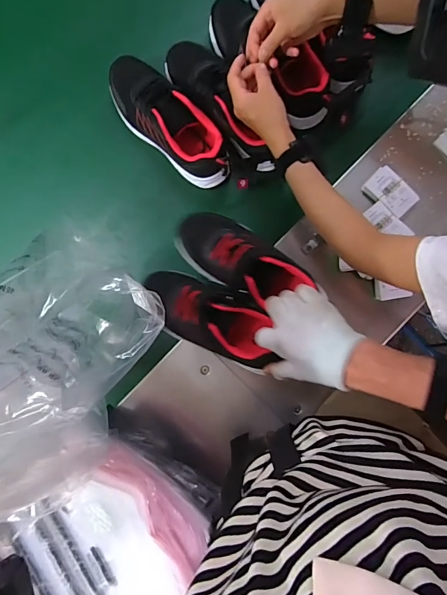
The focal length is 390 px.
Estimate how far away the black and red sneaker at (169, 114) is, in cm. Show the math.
Edge pixels: (109, 71), (229, 176)
Real span parallel to the image plane ≈ 26.9 cm
Span in the image = √((229 − 109)² + (176 − 71)²) = 159 px
Distance from the camera = focal length × real span / span in the image = 390 × 26.9 / 159 = 66.0 cm
